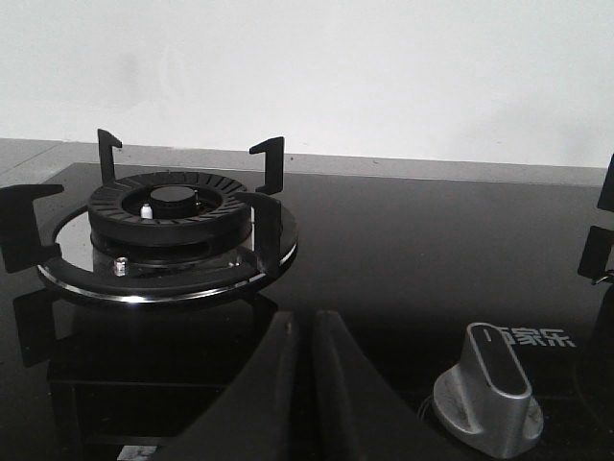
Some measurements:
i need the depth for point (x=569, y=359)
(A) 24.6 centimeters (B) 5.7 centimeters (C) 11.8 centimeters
A
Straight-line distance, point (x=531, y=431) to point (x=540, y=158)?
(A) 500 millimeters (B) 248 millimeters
A
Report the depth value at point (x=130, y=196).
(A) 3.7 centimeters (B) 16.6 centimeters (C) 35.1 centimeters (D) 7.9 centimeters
C
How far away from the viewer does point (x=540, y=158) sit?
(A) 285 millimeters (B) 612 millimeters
B
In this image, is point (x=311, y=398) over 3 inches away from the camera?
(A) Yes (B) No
A
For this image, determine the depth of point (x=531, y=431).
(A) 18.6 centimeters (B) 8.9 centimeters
A
